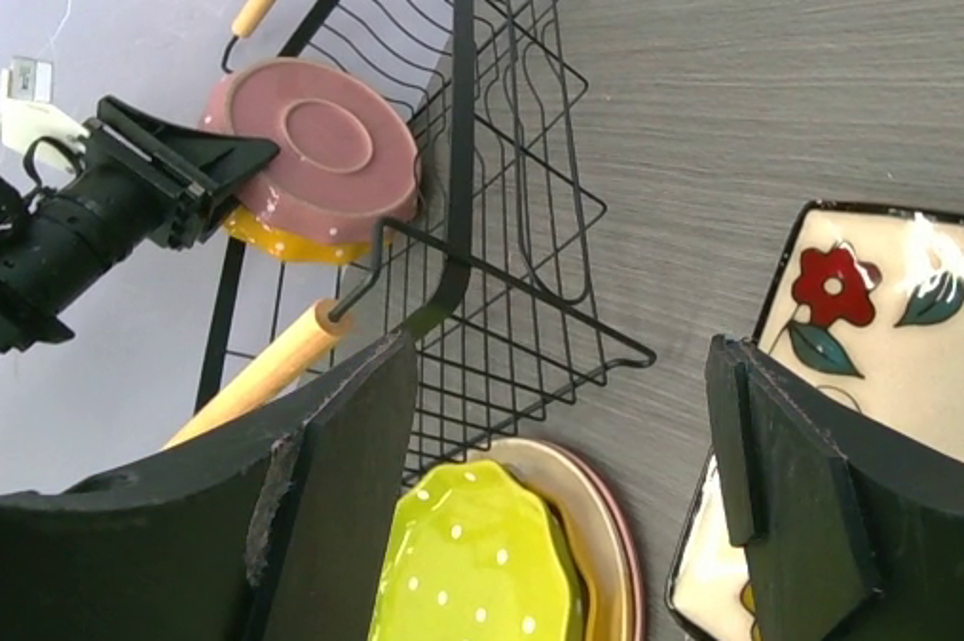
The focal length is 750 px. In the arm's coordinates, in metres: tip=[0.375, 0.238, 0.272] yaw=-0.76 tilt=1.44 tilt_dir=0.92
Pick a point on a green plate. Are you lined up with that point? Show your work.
Green plate: pixel (479, 628)
Going straight down, the gripper lands at: (957, 537)
Error right in the picture ~ -0.251 m
Error up in the picture ~ -0.025 m
Picture right, in the arm's axes = (cos(yaw), sin(yaw)) = (cos(-0.76), sin(-0.76)) = (0.725, -0.689)
Picture up, in the arm's axes = (-sin(yaw), cos(yaw)) = (0.689, 0.725)
Move = error right * picture right + error up * picture up = -0.251 * (0.725, -0.689) + (-0.025) * (0.689, 0.725) = (-0.199, 0.155) m
Target = tip + move = (0.375, 0.238) + (-0.199, 0.155) = (0.176, 0.393) m
Length of the move = sqrt((-0.199)**2 + 0.155**2) = 0.252 m
Lined up (within 0.02 m)? 0.252 >= 0.02, so no
